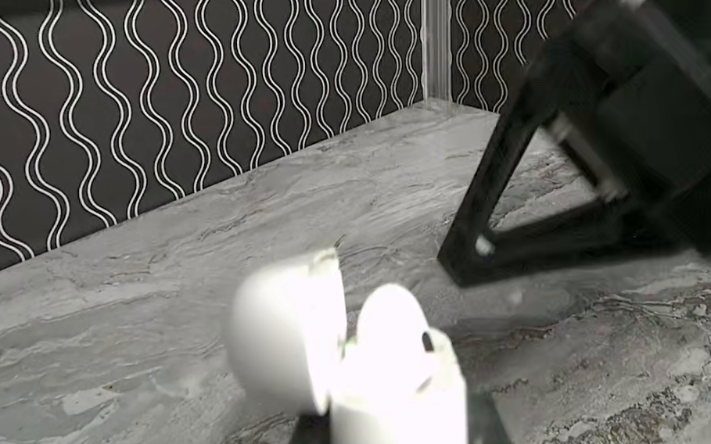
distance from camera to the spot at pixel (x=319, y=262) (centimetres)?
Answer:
9.2 centimetres
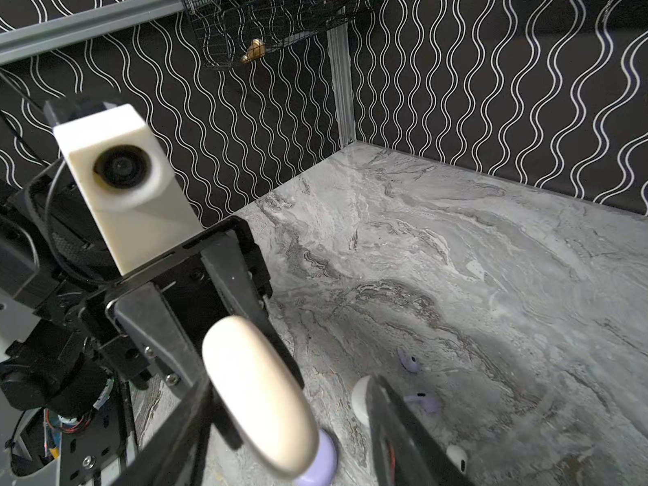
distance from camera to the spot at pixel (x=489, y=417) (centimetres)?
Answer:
29.5 centimetres
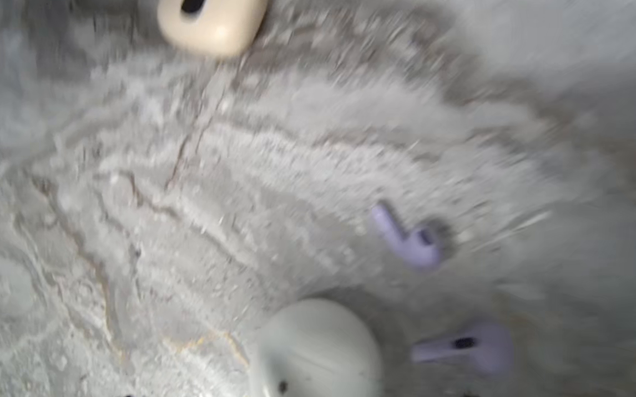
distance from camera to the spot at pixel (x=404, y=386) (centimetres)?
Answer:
14.0 centimetres
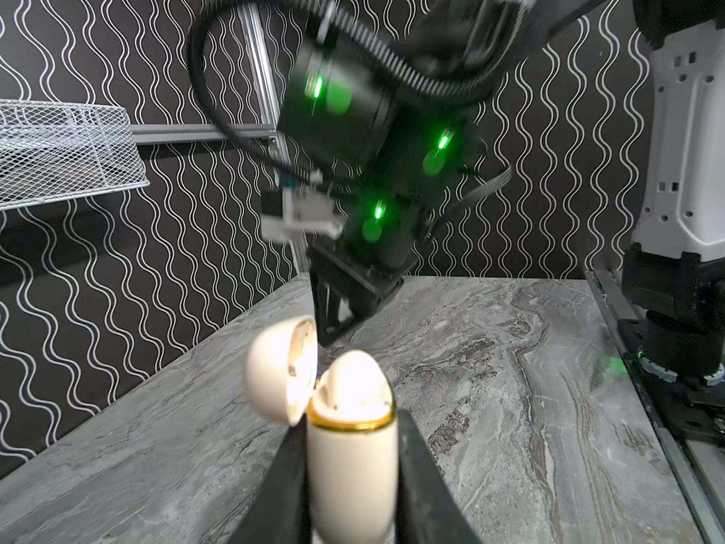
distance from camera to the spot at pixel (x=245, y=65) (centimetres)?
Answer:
76.6 centimetres
